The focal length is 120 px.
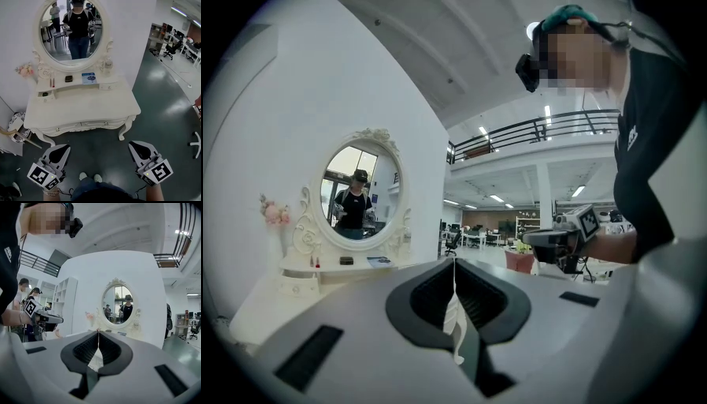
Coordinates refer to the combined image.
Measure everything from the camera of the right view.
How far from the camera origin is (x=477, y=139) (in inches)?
137.30

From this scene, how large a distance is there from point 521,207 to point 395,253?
5.46 meters

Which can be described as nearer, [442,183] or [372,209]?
[372,209]

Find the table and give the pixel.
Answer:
(337, 272)

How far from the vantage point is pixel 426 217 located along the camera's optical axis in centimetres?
92.5

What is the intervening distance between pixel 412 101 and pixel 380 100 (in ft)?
1.02

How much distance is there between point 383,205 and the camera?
2.222 feet

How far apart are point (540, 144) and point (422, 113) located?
2.44m

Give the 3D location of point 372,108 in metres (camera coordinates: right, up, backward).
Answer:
(-0.518, 0.598, -0.560)

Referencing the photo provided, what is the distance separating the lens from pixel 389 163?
70.9cm

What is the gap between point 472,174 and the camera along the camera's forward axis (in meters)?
3.18

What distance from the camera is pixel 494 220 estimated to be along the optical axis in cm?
531.7

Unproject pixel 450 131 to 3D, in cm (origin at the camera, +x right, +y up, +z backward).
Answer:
(-12.0, 307.5, -477.5)

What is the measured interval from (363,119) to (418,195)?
2.043 feet

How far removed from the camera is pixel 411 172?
32.04 inches

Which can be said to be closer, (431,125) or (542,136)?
(431,125)

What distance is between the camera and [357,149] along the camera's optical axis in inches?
21.71

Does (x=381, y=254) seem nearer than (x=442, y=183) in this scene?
Yes
